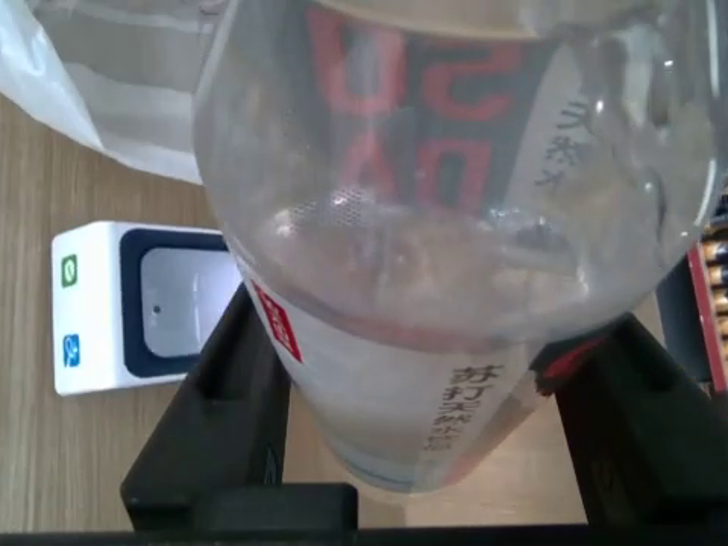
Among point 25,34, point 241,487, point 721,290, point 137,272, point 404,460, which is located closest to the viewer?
point 241,487

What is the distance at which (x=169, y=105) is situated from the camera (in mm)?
367

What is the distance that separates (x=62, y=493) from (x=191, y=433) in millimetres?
283

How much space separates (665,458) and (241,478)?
5.8cm

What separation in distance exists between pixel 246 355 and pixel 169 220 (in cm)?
32.1

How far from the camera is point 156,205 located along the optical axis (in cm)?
37.2

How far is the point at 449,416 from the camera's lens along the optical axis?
80 millimetres

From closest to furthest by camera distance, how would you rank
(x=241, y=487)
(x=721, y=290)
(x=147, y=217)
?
(x=241, y=487)
(x=147, y=217)
(x=721, y=290)

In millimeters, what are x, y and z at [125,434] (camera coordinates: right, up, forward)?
(-156, -106, 324)

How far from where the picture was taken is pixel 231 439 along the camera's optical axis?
73mm

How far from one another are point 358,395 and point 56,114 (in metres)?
0.28

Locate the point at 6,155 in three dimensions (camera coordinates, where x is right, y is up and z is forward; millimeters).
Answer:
(-218, 72, 301)

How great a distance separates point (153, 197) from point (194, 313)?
108mm

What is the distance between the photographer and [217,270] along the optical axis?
0.34 meters

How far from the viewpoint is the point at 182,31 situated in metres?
0.40

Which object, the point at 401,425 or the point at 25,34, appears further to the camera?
the point at 25,34

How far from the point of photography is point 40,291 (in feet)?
0.99

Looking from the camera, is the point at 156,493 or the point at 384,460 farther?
the point at 384,460

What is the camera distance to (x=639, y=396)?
7.6 cm

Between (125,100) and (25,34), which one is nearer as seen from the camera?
(25,34)

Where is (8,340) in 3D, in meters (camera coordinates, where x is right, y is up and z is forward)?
(-0.205, -0.039, 0.285)

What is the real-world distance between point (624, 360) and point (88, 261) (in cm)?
28.8

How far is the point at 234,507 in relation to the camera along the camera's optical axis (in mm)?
62
